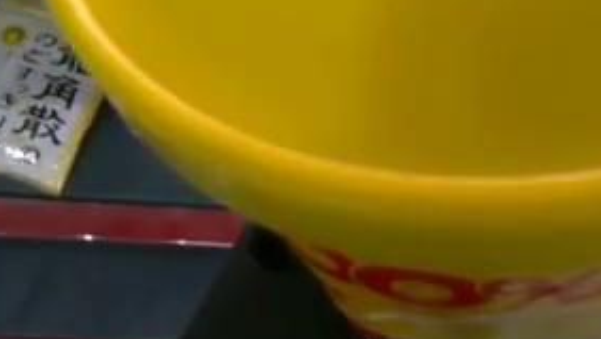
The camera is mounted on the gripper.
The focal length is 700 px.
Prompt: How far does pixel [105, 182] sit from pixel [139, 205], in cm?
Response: 4.0

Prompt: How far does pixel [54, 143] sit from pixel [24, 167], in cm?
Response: 3.1

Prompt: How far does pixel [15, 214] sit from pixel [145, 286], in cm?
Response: 38.1

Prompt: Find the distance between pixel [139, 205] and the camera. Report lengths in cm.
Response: 70.0

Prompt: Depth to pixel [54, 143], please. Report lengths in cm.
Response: 70.5

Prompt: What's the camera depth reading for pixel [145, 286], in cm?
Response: 108.0

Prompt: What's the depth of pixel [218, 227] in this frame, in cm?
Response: 70.8

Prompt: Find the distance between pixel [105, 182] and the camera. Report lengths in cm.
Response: 70.8

